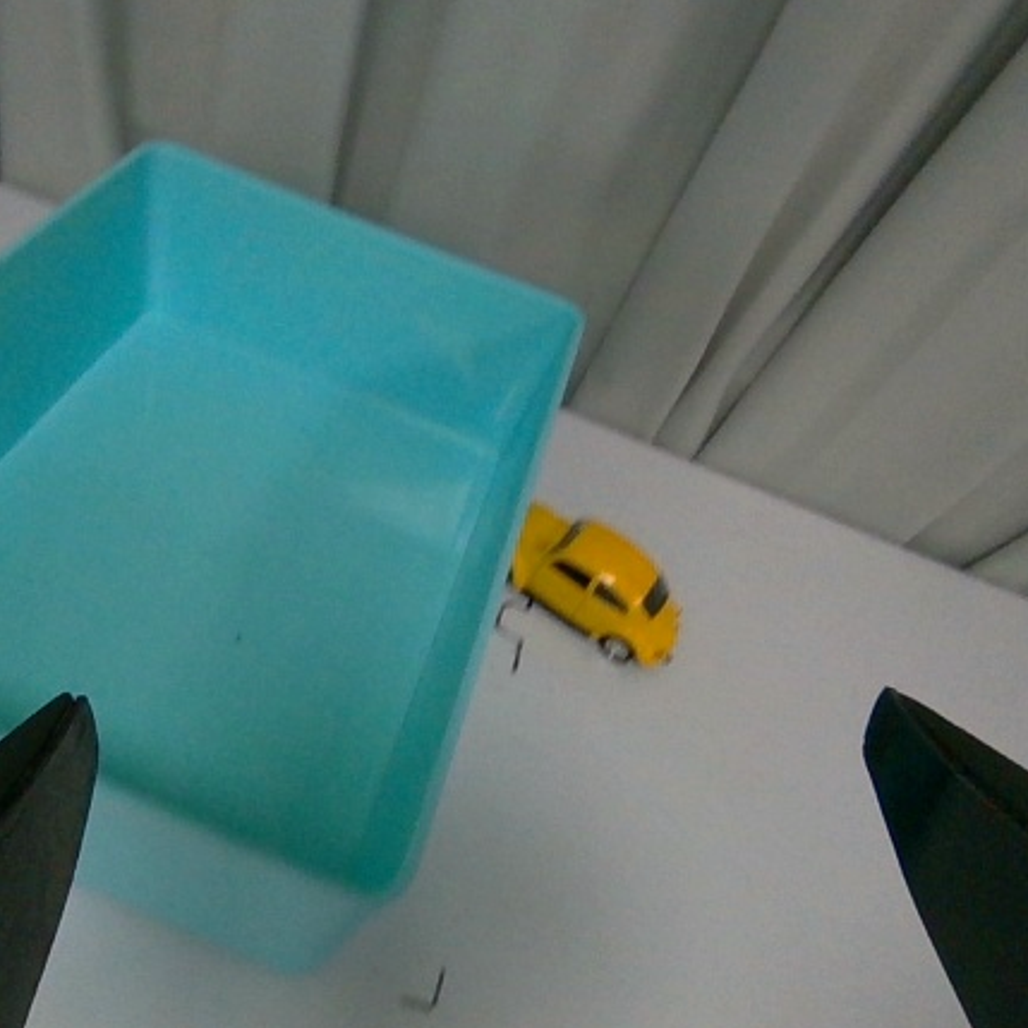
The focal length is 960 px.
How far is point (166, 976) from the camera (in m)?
0.321
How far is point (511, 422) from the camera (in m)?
0.523
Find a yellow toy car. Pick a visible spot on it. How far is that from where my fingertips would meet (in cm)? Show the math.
Where the fingertips would meet: at (464, 702), depth: about 10.2 cm
Yellow toy car: at (581, 569), depth: about 45.1 cm
Forward = object depth - fingertip depth = 45.1 - 10.2 = 34.9 cm
Right of the fingertips: about 8.6 cm
Down from the fingertips: about 1.1 cm
Straight-line distance = sqrt(forward^2 + right^2 + down^2) = sqrt(34.9^2 + 8.6^2 + 1.1^2) = 36.0 cm
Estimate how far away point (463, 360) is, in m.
0.509
